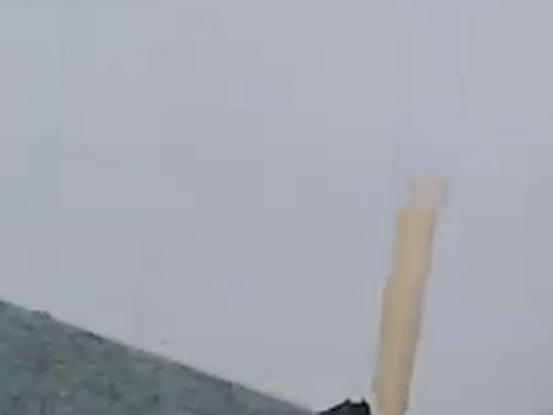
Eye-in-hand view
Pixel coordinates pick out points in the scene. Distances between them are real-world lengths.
the spot at <390, 185> / the spot at <430, 369> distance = 9.2 centimetres
depth at the spot at <390, 185> = 37.1 centimetres
the spot at <430, 369> distance to camera = 40.9 centimetres
